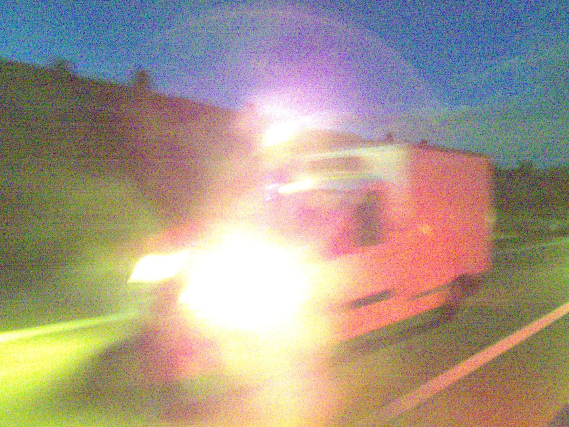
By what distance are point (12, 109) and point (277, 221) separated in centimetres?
1745

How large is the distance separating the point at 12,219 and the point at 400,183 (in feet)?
39.2

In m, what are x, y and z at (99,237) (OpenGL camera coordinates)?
(-6.13, -0.78, -12.75)

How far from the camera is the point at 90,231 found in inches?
504

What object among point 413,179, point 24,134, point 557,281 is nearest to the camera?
point 413,179

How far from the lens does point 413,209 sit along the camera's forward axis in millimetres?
4901

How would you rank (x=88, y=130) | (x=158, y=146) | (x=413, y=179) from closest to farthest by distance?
(x=413, y=179), (x=88, y=130), (x=158, y=146)

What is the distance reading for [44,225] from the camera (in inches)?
479

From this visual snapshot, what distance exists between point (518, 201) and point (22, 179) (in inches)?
1891

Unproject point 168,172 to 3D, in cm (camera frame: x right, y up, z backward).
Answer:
(-548, 184, -1833)

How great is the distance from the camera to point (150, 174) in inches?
686

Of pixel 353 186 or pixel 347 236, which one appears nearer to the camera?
pixel 347 236

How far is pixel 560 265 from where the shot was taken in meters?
11.3

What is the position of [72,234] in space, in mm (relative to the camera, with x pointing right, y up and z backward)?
(-6827, -647, -12323)

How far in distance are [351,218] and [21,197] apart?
1220cm

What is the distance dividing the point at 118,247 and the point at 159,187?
4.91 metres

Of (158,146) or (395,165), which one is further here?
(158,146)

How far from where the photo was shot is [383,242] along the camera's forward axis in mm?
4042

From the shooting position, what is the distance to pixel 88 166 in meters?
16.0

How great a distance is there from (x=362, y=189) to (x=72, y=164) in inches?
576

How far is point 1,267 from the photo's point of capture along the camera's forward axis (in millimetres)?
9430

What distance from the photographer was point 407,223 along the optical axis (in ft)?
15.7

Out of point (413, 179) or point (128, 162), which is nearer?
point (413, 179)
